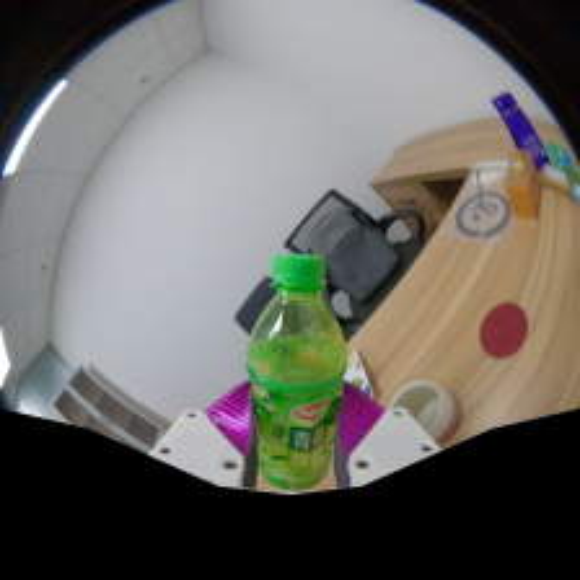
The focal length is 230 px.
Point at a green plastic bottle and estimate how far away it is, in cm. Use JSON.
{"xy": [296, 376], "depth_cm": 9.2}
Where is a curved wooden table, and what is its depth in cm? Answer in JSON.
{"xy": [480, 273], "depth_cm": 28.8}
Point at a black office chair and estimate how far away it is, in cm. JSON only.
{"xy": [345, 247], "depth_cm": 100.2}
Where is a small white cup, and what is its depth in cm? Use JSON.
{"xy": [415, 405], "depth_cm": 23.5}
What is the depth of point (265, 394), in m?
0.097
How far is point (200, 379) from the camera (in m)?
1.786
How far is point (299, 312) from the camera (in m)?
0.097
